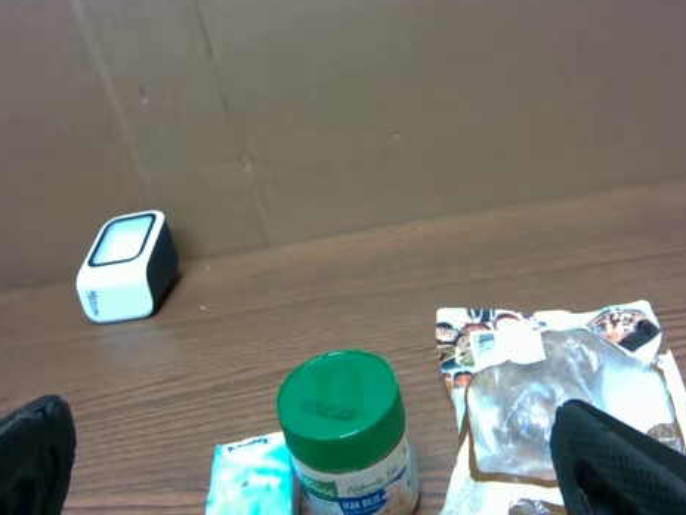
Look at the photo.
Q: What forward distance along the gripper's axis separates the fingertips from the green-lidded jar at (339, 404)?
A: ~0.114 metres
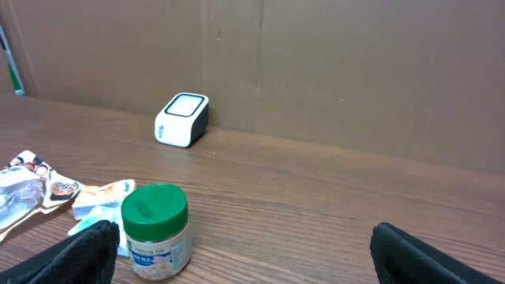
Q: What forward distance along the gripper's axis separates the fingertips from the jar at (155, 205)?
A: ~0.137 metres
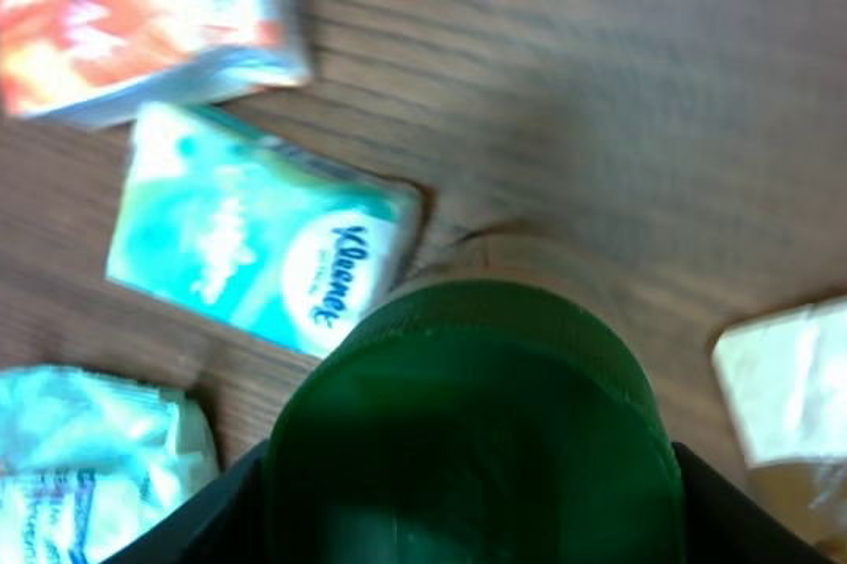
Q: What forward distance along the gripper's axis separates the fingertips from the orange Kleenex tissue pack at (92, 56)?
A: ~0.065 metres
